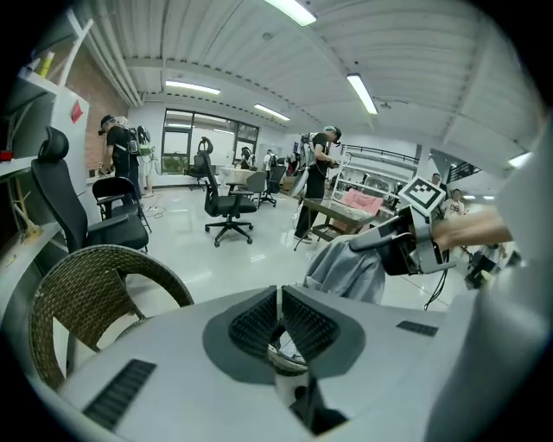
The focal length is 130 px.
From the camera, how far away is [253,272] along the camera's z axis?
1143 millimetres

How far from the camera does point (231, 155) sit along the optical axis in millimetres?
4218

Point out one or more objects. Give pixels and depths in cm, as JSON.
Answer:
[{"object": "garment", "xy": [351, 269], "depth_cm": 21.5}]

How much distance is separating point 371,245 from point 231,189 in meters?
1.75

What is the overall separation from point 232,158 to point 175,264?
13.990ft

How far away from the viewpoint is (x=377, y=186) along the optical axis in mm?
3133

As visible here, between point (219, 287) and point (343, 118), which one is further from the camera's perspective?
point (343, 118)

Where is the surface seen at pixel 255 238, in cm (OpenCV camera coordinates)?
(-25.5, 21.3, 166.3)

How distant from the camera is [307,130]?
175.02 inches

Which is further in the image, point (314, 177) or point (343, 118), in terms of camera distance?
point (343, 118)

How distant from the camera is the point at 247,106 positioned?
129.55 inches

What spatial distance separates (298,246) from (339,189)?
113.62 inches

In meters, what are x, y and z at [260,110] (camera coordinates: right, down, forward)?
(-0.475, -3.681, 3.475)

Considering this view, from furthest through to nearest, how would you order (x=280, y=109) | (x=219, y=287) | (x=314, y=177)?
(x=280, y=109)
(x=314, y=177)
(x=219, y=287)

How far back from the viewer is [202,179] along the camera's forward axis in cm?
375.4

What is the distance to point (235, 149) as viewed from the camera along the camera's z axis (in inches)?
170.78

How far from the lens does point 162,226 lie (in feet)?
4.88

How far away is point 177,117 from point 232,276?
483.2cm
